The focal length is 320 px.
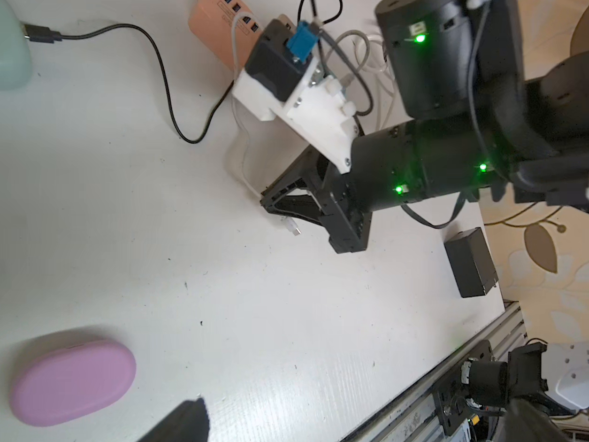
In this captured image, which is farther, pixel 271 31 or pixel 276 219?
pixel 276 219

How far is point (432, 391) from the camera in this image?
0.408 m

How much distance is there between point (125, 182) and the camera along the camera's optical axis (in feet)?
0.912

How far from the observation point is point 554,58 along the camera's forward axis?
57.0cm

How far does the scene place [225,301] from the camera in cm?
29.4

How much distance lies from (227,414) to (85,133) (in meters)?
0.234

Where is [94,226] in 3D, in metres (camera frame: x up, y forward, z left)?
(-0.005, 0.260, 0.140)

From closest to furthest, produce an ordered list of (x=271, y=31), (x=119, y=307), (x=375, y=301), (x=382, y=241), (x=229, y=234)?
(x=271, y=31), (x=119, y=307), (x=229, y=234), (x=375, y=301), (x=382, y=241)

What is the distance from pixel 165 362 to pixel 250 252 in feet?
0.361

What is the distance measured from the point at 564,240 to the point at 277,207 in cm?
63.5

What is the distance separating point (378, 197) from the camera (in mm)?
243

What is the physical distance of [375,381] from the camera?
36.2cm

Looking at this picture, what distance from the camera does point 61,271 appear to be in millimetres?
244

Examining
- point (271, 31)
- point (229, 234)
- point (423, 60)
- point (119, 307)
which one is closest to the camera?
point (423, 60)

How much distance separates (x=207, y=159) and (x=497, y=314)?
0.602 meters

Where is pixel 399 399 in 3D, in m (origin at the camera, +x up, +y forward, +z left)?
(-0.220, 0.383, -0.137)

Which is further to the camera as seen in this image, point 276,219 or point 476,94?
point 276,219

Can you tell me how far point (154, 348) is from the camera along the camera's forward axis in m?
0.258

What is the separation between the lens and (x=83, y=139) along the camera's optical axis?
0.272m

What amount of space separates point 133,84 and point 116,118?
0.035 meters

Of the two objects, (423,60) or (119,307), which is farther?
(119,307)

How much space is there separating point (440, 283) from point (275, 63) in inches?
16.40

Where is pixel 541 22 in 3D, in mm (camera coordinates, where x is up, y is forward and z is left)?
(387, 586, -511)
